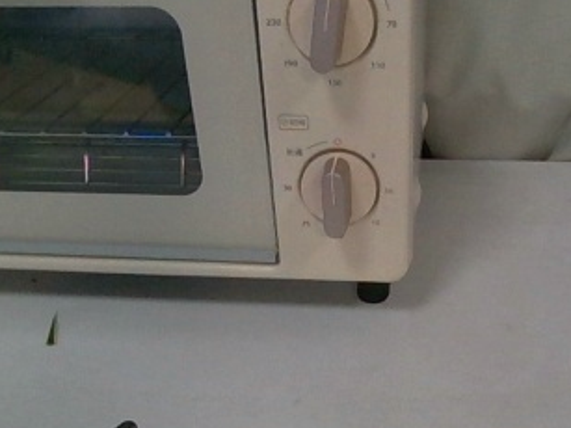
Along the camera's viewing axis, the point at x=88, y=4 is 32.1 cm out.
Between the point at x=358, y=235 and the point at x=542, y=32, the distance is 23.6 cm.
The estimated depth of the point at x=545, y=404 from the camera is 31.2 cm.
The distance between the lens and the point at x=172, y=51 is 32.5 cm.
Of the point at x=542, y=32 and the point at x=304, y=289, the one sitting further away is the point at x=542, y=32.
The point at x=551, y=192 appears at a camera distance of 49.6 cm.
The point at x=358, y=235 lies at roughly 34.6 cm from the camera.
